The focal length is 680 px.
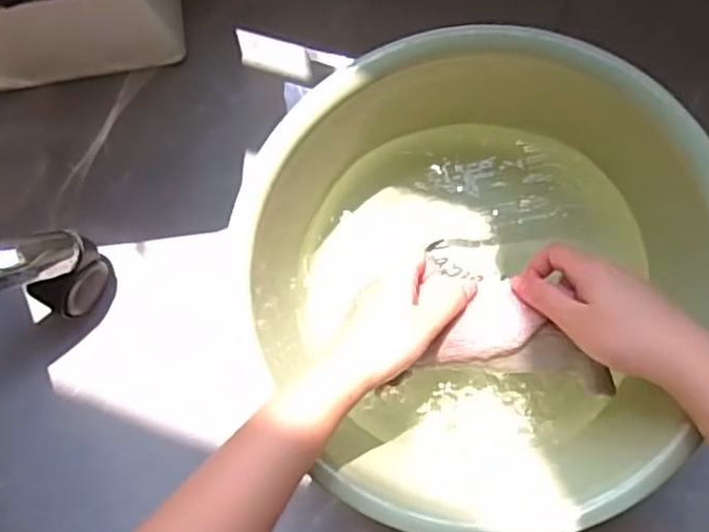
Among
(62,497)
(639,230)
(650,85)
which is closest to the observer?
(650,85)

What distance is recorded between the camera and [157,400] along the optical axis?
0.567 m

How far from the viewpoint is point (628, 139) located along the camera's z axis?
0.452m

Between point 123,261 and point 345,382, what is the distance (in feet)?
0.902

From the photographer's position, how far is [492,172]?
50.8 cm

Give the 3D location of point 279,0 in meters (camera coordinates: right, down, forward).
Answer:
(-0.064, -0.224, 0.583)

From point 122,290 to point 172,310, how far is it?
0.046 meters

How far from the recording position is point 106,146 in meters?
0.582

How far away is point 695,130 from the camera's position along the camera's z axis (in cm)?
40.6

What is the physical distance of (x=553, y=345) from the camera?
0.454m

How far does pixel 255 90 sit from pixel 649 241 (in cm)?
32.9

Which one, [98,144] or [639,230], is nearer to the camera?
[639,230]

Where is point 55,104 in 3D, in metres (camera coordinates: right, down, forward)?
(-0.265, -0.142, 0.593)

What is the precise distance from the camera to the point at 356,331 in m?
0.407

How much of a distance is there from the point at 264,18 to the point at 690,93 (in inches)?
13.80

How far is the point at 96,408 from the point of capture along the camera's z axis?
0.560 metres

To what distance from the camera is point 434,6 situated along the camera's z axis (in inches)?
22.46

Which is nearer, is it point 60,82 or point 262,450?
point 262,450

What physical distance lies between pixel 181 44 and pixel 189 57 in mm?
16

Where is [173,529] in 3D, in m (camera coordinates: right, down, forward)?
(-0.083, 0.121, 0.303)

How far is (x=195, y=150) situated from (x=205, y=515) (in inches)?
13.94

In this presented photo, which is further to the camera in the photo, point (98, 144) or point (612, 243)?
point (98, 144)

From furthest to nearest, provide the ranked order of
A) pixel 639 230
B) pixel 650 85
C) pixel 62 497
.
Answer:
pixel 62 497
pixel 639 230
pixel 650 85
